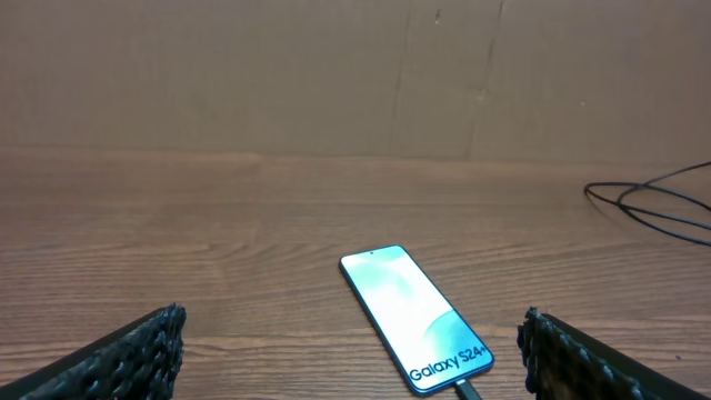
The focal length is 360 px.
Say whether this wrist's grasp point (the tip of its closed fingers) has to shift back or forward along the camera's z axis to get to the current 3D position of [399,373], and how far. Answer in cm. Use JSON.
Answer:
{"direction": "forward", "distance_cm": 17.7}

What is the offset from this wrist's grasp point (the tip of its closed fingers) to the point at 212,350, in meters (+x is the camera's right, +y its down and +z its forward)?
(-0.110, 0.081, 0.180)

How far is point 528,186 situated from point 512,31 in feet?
0.797

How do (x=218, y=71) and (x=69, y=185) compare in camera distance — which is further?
(x=218, y=71)

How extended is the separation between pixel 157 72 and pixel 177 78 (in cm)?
2.8

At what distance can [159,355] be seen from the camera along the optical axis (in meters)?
0.085

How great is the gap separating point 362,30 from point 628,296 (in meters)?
0.476

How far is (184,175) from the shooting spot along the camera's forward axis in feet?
1.693

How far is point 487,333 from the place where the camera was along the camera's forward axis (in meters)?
0.312

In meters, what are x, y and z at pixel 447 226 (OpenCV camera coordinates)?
(0.114, 0.032, 0.455)

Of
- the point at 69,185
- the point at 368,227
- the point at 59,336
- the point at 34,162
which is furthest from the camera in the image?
the point at 34,162

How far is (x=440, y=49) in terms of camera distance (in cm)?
56.0

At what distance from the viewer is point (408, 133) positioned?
2.026 feet

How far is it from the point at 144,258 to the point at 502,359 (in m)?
0.345

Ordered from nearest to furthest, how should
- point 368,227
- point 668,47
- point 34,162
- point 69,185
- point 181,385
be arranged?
point 181,385
point 368,227
point 69,185
point 34,162
point 668,47

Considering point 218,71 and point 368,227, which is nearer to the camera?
point 368,227

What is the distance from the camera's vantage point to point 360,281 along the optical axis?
34.3 centimetres

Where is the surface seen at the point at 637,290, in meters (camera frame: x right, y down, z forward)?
(0.297, 0.095, 0.378)

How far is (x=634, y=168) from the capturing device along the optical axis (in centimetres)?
68.1

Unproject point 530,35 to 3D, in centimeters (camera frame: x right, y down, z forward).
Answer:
(27.4, -26.2, 56.4)

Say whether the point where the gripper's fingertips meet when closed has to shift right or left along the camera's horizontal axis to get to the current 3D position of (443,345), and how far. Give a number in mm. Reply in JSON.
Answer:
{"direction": "right", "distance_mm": 70}

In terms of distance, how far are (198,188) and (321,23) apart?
29.4 cm

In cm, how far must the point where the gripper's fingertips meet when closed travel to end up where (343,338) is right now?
21.6

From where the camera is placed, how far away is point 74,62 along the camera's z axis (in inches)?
20.21

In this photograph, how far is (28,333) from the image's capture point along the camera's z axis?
274 millimetres

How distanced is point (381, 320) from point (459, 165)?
15.32 inches
